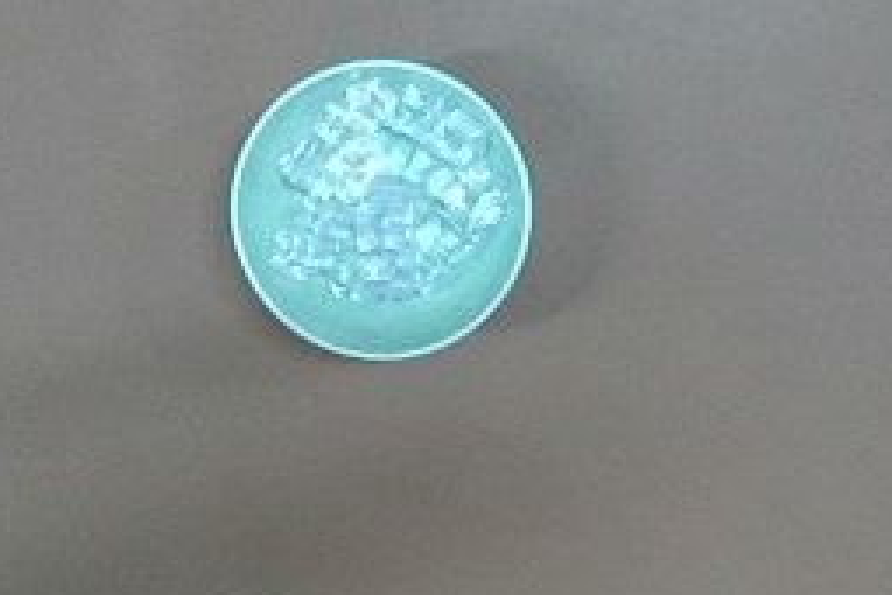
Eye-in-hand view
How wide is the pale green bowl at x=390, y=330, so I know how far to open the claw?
13.4 cm

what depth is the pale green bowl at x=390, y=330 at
62.7 cm

